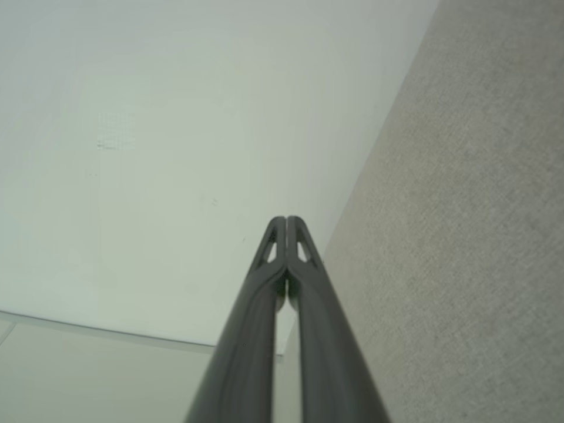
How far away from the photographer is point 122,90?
557mm

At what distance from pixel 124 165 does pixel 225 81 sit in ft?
1.047

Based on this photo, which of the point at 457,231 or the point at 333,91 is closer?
the point at 457,231

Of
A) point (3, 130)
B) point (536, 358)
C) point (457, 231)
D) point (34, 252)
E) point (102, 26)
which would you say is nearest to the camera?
point (536, 358)

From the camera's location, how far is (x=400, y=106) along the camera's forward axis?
33.8 cm

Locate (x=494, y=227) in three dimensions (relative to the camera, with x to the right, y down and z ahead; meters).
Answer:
(0.132, 0.009, 0.174)

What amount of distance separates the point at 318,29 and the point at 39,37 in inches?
20.22

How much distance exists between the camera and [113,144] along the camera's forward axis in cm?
63.0

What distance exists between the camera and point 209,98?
55.8 centimetres

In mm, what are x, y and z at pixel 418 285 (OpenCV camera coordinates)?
(112, 61, 235)

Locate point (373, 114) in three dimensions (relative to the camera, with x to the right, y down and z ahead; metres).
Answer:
(0.180, -0.194, 0.560)

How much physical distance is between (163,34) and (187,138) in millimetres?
196

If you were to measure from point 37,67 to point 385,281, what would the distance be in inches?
28.61

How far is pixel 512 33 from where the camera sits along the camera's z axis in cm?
18.4

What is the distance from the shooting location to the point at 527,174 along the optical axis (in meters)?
0.159

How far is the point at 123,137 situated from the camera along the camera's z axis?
61.8 cm

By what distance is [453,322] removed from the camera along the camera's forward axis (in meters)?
0.192

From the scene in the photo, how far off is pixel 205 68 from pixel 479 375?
57.4 centimetres

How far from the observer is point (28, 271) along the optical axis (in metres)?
0.908

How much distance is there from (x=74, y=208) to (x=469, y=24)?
2.895 feet

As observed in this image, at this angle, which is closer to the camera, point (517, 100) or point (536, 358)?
point (536, 358)

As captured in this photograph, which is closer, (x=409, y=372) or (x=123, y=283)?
(x=409, y=372)

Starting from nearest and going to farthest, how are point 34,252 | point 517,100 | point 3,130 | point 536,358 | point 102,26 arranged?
point 536,358
point 517,100
point 102,26
point 3,130
point 34,252
